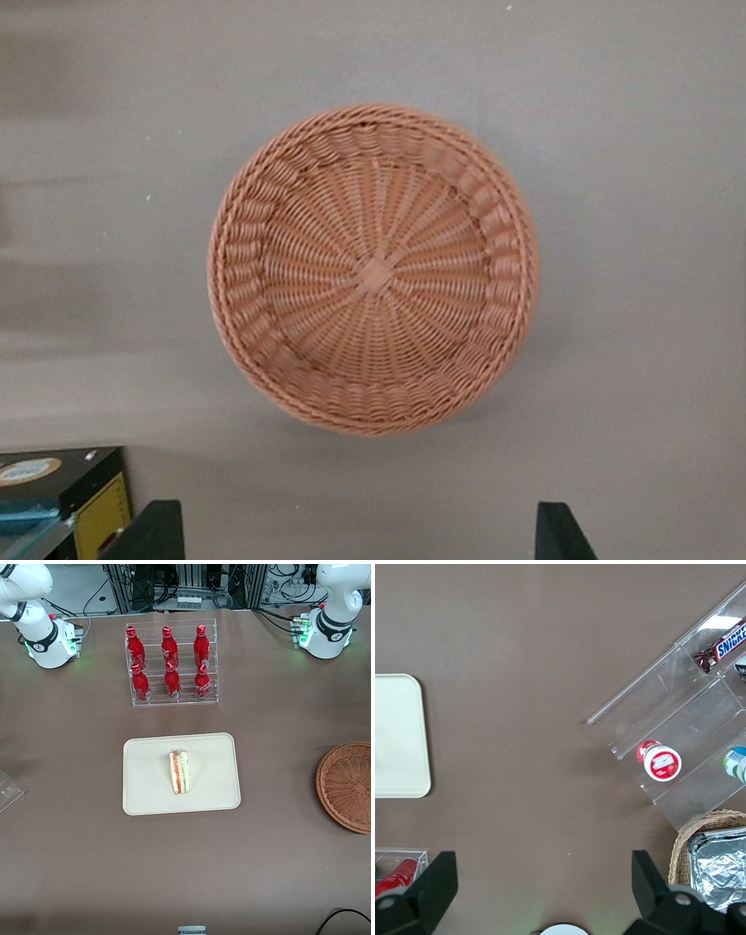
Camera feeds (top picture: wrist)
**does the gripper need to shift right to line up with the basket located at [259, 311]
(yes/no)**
No

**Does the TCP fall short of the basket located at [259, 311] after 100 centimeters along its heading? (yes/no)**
No

